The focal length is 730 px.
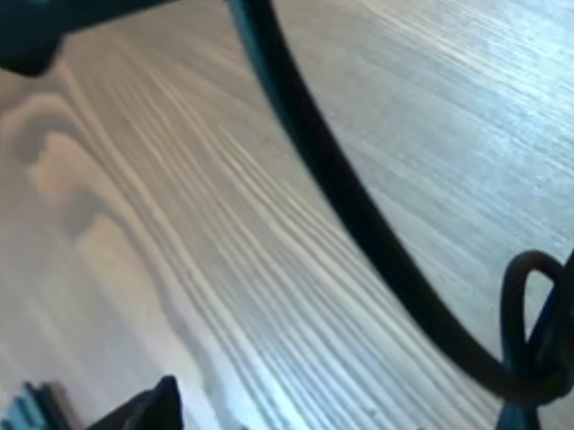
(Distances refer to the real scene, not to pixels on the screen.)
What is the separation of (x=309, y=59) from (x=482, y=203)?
17.9 centimetres

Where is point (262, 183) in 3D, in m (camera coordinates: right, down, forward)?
(-0.014, -0.021, 0.495)

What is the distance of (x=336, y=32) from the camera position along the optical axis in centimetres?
48.5

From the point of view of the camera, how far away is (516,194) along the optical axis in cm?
36.3

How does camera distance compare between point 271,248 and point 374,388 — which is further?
point 271,248

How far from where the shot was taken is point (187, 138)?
1.841ft

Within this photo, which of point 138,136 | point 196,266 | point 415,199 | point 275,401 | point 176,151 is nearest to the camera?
point 415,199

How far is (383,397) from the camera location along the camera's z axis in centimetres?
38.9

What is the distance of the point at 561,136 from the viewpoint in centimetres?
35.4

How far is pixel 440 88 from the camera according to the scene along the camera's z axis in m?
0.415

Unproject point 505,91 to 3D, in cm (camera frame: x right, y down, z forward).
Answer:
(12.0, -6.8, 38.4)

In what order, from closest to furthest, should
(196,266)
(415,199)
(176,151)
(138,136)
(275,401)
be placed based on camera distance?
(415,199) → (275,401) → (196,266) → (176,151) → (138,136)

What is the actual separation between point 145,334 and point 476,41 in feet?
0.985

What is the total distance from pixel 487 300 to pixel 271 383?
14.7 cm

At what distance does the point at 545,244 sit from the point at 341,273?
12.7 cm

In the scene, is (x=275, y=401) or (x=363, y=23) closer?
(x=275, y=401)

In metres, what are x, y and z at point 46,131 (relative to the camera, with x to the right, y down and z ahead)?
(-0.211, -0.076, 0.702)

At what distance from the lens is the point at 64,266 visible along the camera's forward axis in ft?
2.041

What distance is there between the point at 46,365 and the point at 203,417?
7.13 inches

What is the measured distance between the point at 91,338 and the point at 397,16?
1.058 feet

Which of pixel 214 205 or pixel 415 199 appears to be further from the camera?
pixel 214 205

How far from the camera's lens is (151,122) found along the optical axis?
0.597m

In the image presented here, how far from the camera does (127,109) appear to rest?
62.7 centimetres
